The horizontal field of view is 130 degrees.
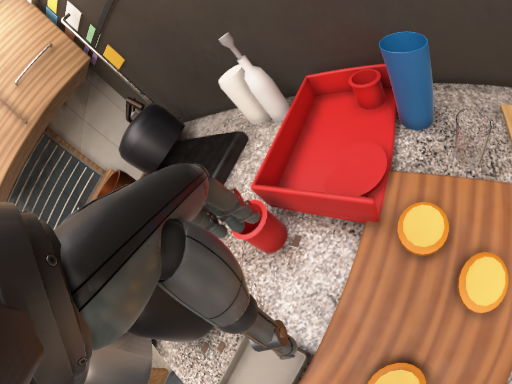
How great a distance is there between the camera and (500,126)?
0.267 m

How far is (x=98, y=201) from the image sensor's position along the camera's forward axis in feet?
0.237

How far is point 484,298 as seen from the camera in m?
0.166

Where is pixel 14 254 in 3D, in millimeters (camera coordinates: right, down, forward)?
(-54, 14, 28)

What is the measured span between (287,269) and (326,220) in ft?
0.413

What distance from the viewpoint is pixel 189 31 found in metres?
0.635

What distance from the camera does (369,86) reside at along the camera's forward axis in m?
0.438

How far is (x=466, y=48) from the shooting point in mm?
287

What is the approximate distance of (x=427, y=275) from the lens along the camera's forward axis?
0.848 ft

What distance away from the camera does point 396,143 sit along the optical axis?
1.396 feet

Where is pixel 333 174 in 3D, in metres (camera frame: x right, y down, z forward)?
(0.166, -0.037, 0.461)

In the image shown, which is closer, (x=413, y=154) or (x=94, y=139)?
(x=413, y=154)

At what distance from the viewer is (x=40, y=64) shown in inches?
26.03

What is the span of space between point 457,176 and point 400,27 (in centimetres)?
36.9

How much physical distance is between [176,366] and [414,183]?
2.227 ft

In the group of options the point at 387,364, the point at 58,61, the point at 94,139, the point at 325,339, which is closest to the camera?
the point at 387,364

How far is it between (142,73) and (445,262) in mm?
1351

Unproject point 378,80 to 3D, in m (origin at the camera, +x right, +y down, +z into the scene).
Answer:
(0.285, -0.259, 0.426)

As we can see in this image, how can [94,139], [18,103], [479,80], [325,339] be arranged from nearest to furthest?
1. [325,339]
2. [479,80]
3. [18,103]
4. [94,139]

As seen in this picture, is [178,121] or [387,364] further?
[178,121]

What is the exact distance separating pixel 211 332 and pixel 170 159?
0.759 metres

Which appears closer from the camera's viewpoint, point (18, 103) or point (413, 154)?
point (413, 154)

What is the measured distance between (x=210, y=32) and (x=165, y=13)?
197 mm
